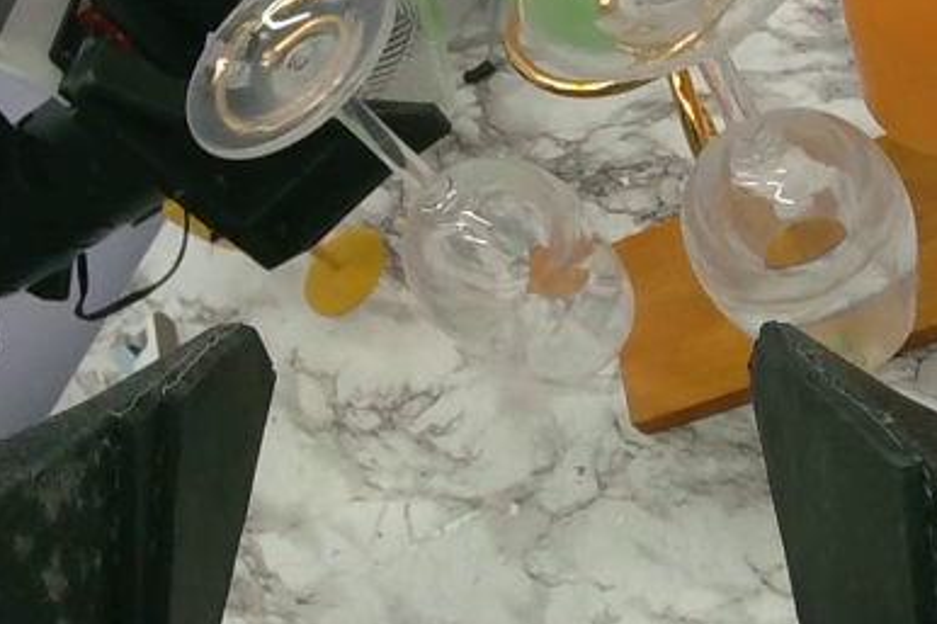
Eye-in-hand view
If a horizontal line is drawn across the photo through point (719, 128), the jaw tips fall below it.
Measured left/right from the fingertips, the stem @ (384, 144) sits 48 millimeters left.
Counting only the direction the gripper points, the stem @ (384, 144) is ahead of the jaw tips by 153 millimeters.
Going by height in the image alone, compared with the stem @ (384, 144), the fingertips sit lower.
